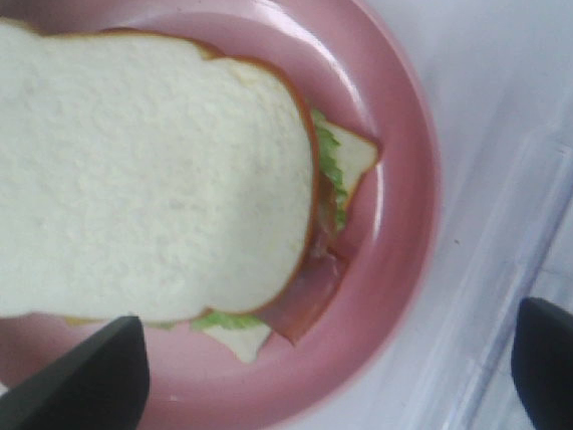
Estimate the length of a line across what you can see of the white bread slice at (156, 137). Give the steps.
True span ≈ 10.2 cm
Edges: (150, 321), (160, 36)
Span in the image = √((160 - 150)² + (321 - 36)²) = 285 px
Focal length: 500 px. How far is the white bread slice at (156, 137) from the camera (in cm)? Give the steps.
Distance = focal length · true span / span in the image = 500 · 10.2 / 285 = 17.9 cm
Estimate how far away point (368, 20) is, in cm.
19.2
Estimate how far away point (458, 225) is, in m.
0.24
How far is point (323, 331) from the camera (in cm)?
22.8
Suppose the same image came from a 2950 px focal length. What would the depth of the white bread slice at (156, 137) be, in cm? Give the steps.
Distance = focal length · true span / span in the image = 2950 · 10.2 / 285 = 105.6 cm
